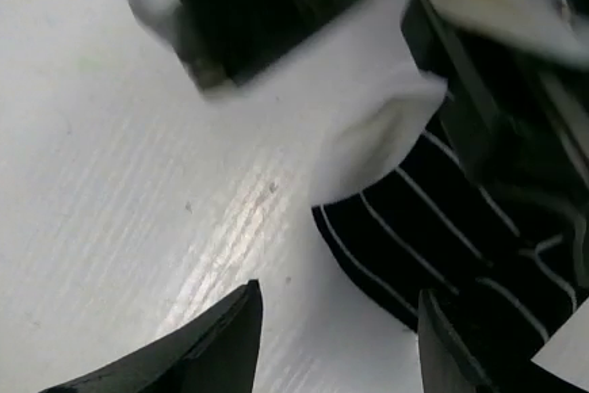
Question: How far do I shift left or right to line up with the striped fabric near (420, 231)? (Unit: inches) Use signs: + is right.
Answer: +1.1

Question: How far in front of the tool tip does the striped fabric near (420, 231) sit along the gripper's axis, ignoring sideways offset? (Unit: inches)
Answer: 2.0

